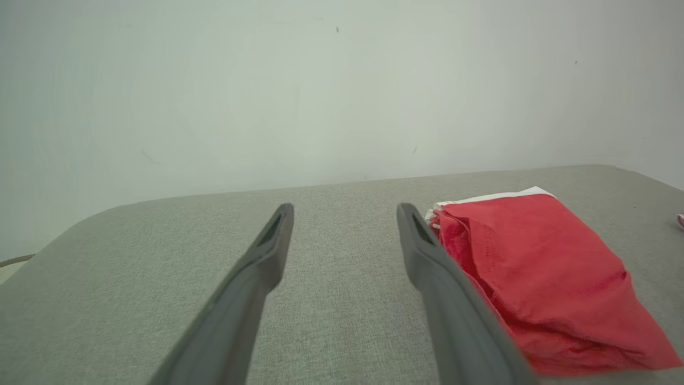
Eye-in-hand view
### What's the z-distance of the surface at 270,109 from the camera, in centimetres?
The camera is 52.0 cm from the surface at 270,109.

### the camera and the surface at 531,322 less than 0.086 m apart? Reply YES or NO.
NO

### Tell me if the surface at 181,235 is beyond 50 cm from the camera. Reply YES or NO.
NO

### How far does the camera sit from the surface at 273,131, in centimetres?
Maybe 53.8 cm.

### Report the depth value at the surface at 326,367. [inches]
Close to 7.0 in.

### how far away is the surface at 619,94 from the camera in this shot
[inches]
24.3 in from the camera.

